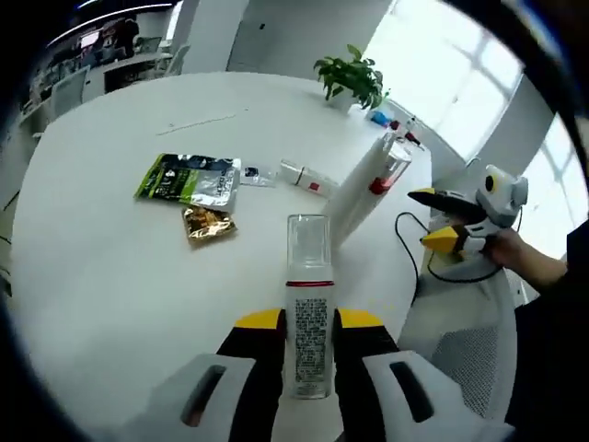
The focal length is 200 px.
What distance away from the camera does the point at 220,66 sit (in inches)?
79.40

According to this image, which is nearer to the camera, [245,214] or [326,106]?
[245,214]

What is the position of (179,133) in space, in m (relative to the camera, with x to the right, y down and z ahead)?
(-0.255, -0.184, 0.329)

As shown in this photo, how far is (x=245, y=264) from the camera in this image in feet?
0.732

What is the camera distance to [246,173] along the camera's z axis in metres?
0.317

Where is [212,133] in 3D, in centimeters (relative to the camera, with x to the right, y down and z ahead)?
(-18.8, -18.8, 36.4)

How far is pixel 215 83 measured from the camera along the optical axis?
2.011 ft

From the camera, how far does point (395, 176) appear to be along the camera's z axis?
7.32 inches

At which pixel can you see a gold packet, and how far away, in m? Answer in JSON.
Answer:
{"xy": [207, 223], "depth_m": 0.230}

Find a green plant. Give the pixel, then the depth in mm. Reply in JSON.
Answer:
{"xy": [350, 74], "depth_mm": 704}

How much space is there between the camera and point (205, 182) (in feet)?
0.875

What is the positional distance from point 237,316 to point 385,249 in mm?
274

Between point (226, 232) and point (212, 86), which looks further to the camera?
point (212, 86)

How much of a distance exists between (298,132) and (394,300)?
0.466 m

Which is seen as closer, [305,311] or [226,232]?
[305,311]

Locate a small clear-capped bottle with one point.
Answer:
(308, 312)

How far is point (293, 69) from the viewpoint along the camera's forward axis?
2208mm

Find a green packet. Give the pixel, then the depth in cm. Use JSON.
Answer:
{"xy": [189, 179], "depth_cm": 26.1}

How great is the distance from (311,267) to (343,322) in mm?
36

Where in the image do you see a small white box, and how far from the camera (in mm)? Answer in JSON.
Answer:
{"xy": [304, 175], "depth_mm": 328}

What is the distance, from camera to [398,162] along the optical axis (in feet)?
0.566

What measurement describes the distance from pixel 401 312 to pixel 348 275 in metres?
0.116
